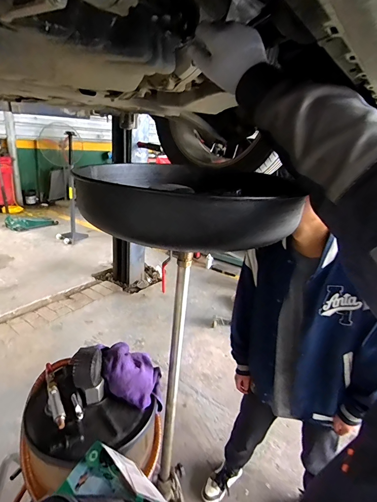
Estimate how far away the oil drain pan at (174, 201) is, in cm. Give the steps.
Edges: (76, 203), (302, 211)
Real size ≈ 40.8 cm
Apparent size = sqrt((302 - 76)^2 + (211 - 203)^2) = 226 px
Focal length ≈ 300 px
Depth = focal length * real size / apparent size = 300 * 40.8 / 226 = 54.2 cm
